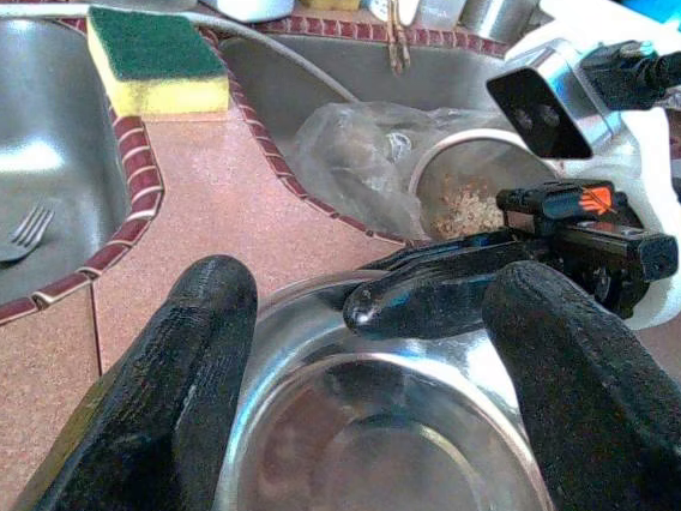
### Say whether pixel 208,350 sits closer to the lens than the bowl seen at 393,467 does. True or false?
True.

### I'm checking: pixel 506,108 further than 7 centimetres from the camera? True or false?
True.

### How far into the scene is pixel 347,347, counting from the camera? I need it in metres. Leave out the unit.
0.170

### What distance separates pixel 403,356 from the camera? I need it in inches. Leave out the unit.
7.0

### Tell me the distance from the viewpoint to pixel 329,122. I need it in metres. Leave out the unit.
0.449

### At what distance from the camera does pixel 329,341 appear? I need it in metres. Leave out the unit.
0.167

